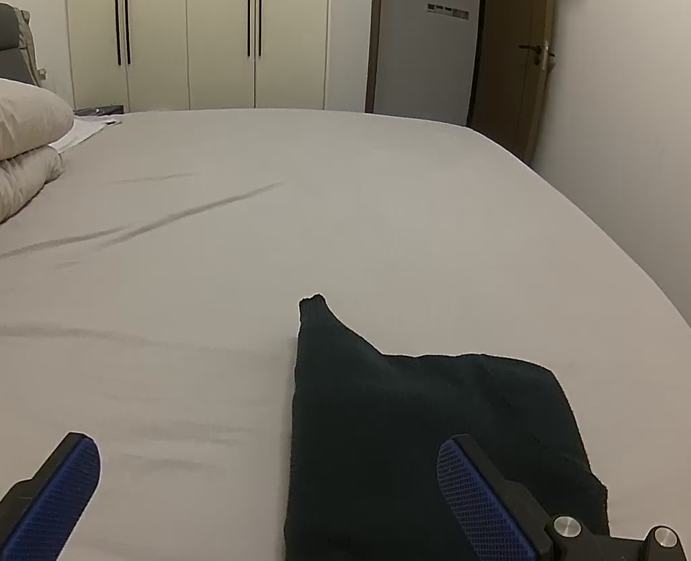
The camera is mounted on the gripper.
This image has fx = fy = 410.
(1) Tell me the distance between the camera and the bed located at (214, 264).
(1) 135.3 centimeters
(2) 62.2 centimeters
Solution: 2
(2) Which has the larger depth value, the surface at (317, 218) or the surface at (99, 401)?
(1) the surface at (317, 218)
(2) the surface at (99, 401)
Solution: 1
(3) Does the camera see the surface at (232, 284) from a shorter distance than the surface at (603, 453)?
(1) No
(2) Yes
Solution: 1
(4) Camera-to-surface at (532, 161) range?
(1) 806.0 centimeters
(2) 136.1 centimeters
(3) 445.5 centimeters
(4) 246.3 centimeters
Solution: 4
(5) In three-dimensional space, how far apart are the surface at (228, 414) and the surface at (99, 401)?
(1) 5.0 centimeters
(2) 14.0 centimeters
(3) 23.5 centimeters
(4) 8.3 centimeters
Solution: 2
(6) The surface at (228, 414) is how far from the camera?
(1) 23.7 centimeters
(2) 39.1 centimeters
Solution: 2
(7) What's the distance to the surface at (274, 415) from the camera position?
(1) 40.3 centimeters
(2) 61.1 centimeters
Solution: 1
